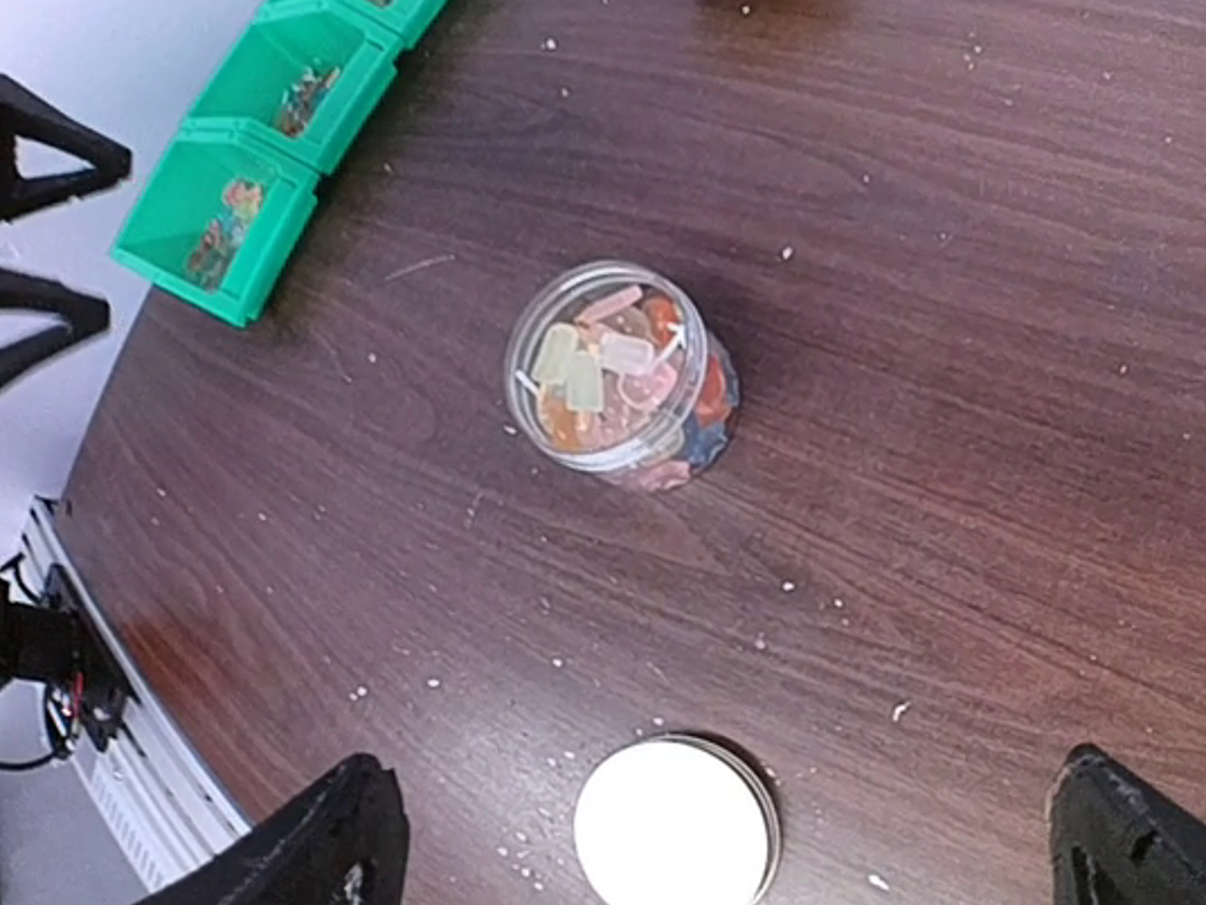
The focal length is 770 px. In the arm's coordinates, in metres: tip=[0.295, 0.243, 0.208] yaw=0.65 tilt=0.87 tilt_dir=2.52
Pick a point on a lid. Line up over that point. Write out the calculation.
Lid: pixel (678, 847)
Going straight down, the gripper lands at: (899, 735)
Error right in the picture ≈ -0.085 m
Error up in the picture ≈ -0.043 m
Picture right, in the arm's axes = (cos(yaw), sin(yaw)) = (cos(0.65), sin(0.65)) = (0.796, 0.605)
Picture up, in the arm's axes = (-sin(yaw), cos(yaw)) = (-0.605, 0.796)
Move = error right · picture right + error up · picture up = -0.085 · (0.796, 0.605) + (-0.043) · (-0.605, 0.796) = (-0.042, -0.086) m
Goal = tip + move = (0.295, 0.243) + (-0.042, -0.086) = (0.253, 0.157) m
Length of the move = √((-0.042)² + (-0.086)²) = 0.096 m
Lined up already (within 0.02 m)? 0.096 ≥ 0.02, so no
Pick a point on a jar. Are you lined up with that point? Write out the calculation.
Jar: pixel (622, 386)
Going straight down, the gripper lands at: (899, 735)
Error right in the picture ≈ -0.088 m
Error up in the picture ≈ 0.135 m
Picture right, in the arm's axes = (cos(yaw), sin(yaw)) = (cos(0.65), sin(0.65)) = (0.796, 0.605)
Picture up, in the arm's axes = (-sin(yaw), cos(yaw)) = (-0.605, 0.796)
Move = error right · picture right + error up · picture up = -0.088 · (0.796, 0.605) + 0.135 · (-0.605, 0.796) = (-0.152, 0.054) m
Goal = tip + move = (0.295, 0.243) + (-0.152, 0.054) = (0.143, 0.297) m
Length of the move = √((-0.152)² + 0.054²) = 0.161 m
Lined up (within 0.02 m)? 0.161 ≥ 0.02, so no
